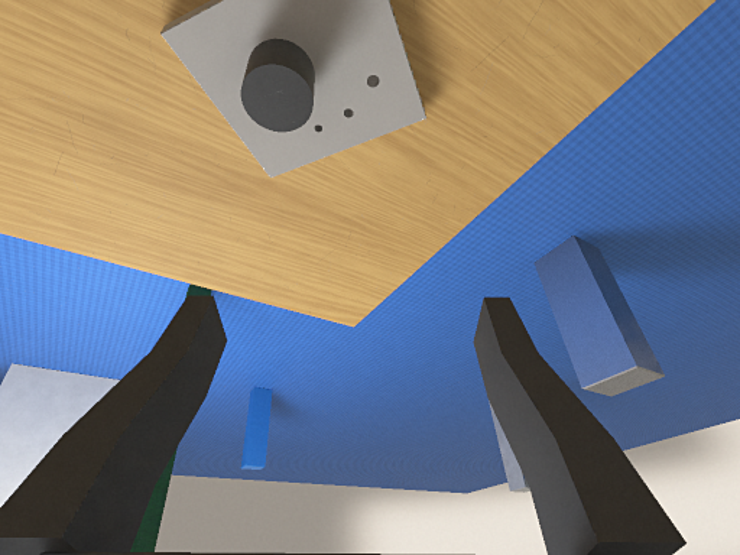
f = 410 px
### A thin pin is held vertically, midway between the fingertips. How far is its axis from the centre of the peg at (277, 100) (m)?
0.036

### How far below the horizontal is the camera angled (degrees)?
37

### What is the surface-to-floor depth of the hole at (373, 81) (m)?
0.004

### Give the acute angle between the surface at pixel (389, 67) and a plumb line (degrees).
90

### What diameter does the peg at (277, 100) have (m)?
0.039

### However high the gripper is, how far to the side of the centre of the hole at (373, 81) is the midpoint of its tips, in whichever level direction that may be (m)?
0.018

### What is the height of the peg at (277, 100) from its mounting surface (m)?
0.030

